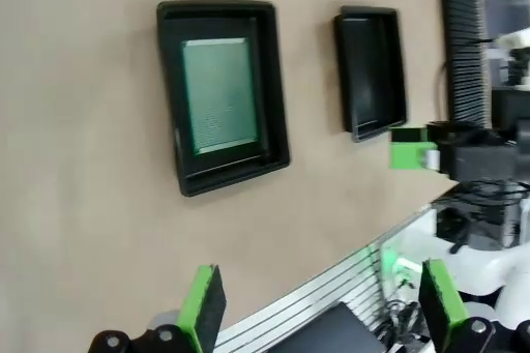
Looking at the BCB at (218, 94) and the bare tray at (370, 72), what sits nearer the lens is the BCB.
